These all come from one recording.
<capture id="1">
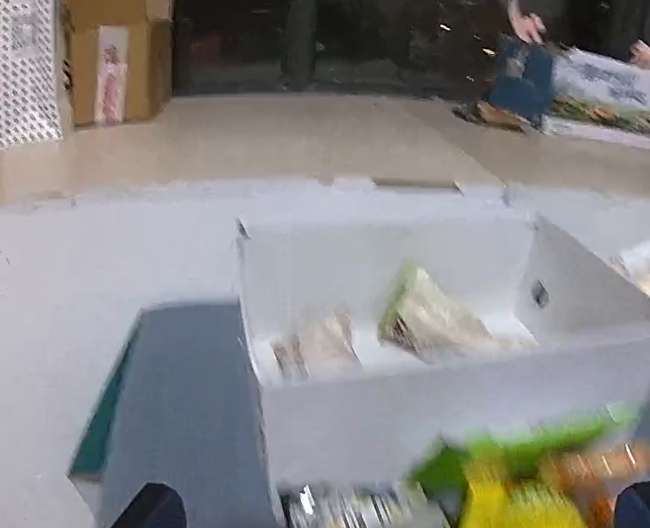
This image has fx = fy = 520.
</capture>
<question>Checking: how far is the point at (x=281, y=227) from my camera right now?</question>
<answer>~43.4 cm.</answer>
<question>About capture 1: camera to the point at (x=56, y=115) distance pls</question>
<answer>~67.0 cm.</answer>
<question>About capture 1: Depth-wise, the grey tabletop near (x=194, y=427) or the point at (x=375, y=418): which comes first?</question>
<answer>The point at (x=375, y=418).</answer>
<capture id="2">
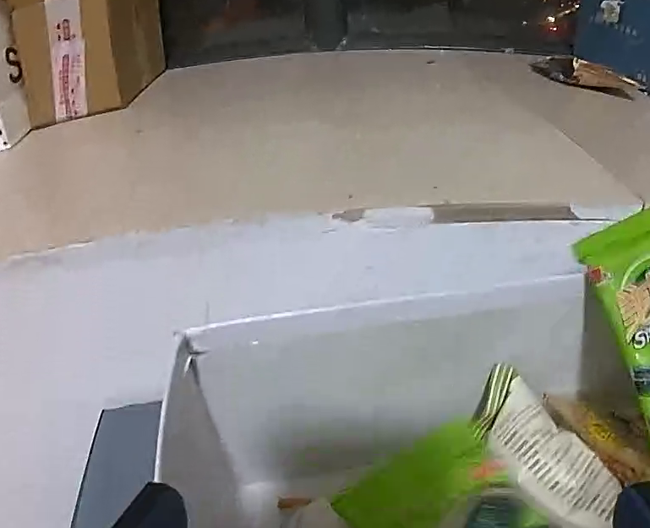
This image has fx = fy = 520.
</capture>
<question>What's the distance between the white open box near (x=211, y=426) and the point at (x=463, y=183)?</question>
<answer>~20.5 cm.</answer>
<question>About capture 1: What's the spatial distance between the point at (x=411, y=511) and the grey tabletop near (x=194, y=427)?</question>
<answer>~19.3 cm.</answer>
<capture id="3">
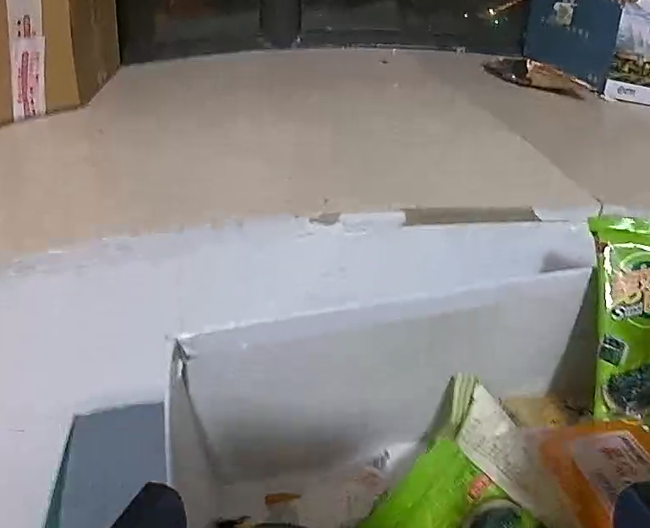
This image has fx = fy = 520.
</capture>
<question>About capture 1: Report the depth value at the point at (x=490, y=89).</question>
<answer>~102.5 cm.</answer>
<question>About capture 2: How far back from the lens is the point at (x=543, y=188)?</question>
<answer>~30.7 cm.</answer>
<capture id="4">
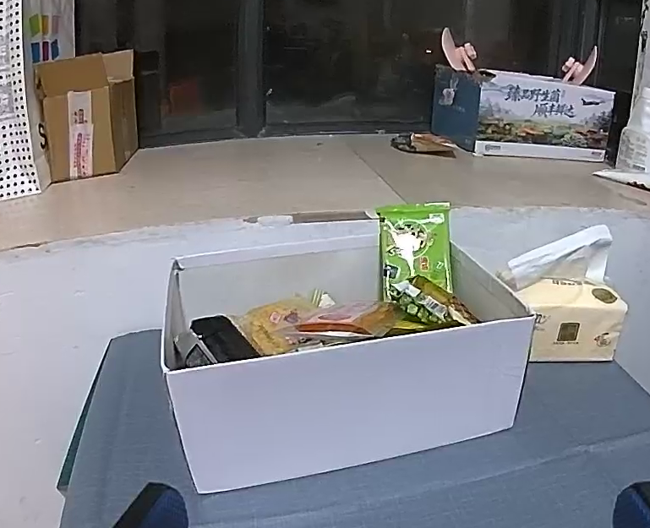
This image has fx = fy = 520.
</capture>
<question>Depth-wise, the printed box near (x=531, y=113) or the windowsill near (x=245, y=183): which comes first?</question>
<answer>The windowsill.</answer>
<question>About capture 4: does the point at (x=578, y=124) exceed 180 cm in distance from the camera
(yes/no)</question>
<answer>No.</answer>
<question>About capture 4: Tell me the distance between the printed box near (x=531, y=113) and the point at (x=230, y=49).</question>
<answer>~62.2 cm.</answer>
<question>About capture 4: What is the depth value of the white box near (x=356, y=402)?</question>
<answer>~37.6 cm.</answer>
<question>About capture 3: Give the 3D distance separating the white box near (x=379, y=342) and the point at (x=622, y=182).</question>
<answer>~25.6 cm.</answer>
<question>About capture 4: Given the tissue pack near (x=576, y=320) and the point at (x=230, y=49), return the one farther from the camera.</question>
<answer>The point at (x=230, y=49).</answer>
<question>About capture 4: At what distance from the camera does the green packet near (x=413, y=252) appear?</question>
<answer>~53.7 cm.</answer>
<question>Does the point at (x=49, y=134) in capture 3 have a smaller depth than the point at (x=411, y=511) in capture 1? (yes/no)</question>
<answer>No.</answer>
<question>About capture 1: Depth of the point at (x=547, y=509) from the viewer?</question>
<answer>~26.6 cm.</answer>
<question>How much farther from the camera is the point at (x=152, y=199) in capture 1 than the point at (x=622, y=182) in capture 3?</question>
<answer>12.1 cm.</answer>
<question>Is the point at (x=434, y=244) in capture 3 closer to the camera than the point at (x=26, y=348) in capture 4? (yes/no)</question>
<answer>Yes.</answer>
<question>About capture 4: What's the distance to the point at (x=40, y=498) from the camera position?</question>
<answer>~69.9 cm.</answer>
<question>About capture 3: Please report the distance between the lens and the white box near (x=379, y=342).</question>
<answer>~25.2 cm.</answer>
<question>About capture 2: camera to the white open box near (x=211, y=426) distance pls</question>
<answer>~24.2 cm.</answer>
